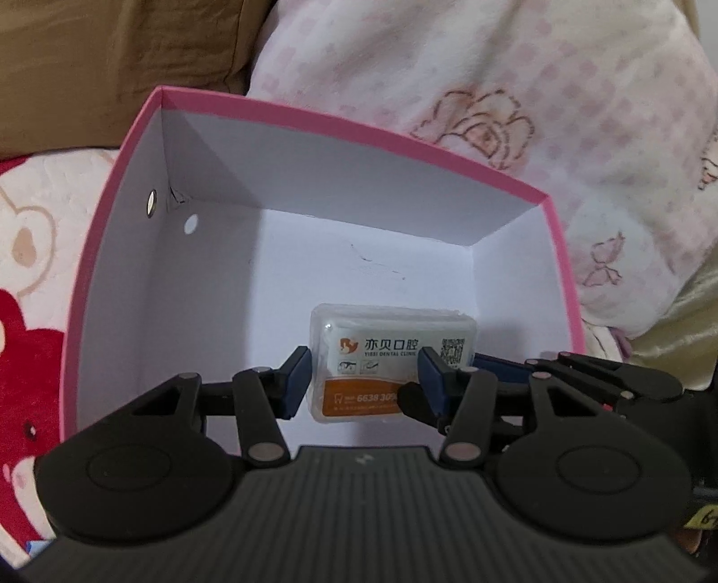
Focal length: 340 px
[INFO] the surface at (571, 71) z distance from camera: 19cm
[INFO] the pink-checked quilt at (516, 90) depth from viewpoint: 21cm
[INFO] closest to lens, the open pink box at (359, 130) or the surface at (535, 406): the surface at (535, 406)
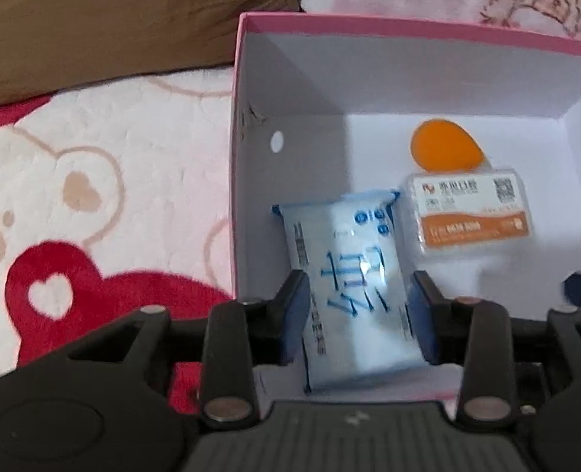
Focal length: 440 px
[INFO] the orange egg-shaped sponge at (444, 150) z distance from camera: 29cm
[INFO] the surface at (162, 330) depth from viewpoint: 9cm
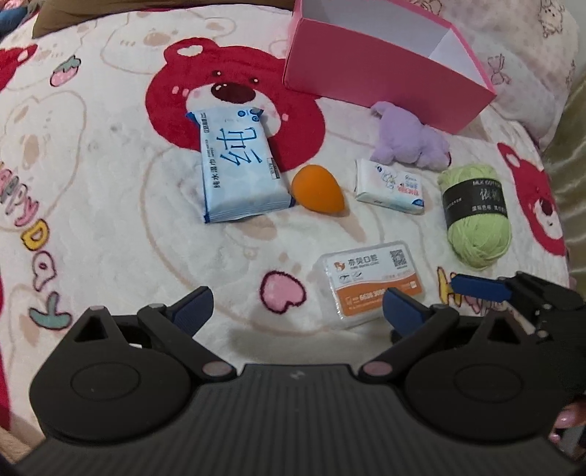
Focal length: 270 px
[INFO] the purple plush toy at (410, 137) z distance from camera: 29cm
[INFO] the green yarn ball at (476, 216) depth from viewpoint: 23cm
